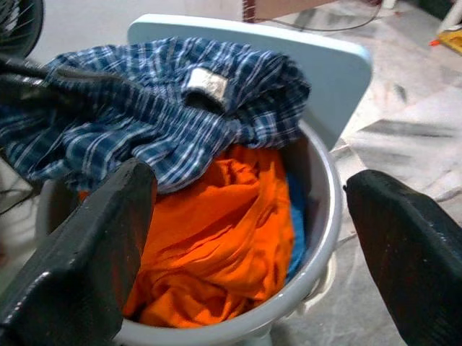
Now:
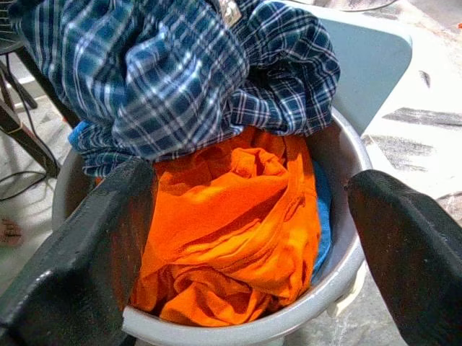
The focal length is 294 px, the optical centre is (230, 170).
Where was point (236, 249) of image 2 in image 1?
[209, 254]
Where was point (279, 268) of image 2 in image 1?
[251, 271]
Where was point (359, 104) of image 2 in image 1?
[329, 117]
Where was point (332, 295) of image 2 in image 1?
[299, 293]
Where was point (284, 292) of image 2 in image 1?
[258, 294]
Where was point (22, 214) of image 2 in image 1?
[7, 232]
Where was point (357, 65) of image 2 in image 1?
[325, 82]
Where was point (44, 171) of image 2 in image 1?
[31, 189]
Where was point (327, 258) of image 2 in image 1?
[301, 262]
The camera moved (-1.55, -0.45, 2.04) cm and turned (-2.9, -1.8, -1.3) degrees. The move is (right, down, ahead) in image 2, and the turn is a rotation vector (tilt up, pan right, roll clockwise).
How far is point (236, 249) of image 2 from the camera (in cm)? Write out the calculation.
Same point in image 1: (209, 254)
Lens distortion: small
Corrected for the turn = (209, 254) rotated by (2.9, 1.8, 1.3) degrees = (217, 238)
Shift in x = 217 - 236 = -19 px
Pixels from centre = 217 - 230 = -13 px
Depth = (focal length * move right - pixels from centre * move ahead) / shift = (294 * (-1.55) - (-13) * 2.04) / (-19) = (-455.7 - (-26.52)) / (-19) = -429.18 / (-19) = 22.6 cm
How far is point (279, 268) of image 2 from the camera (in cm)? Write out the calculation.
Same point in image 1: (251, 271)
Lens distortion: small
Corrected for the turn = (251, 271) rotated by (2.9, 1.8, 1.3) degrees = (258, 255)
Shift in x = 258 - 279 = -21 px
Pixels from centre = 258 - 230 = 28 px
Depth = (focal length * move right - pixels from centre * move ahead) / shift = (294 * (-1.55) - 28 * 2.04) / (-21) = (-455.7 - 57.12) / (-21) = -512.82 / (-21) = 24.4 cm
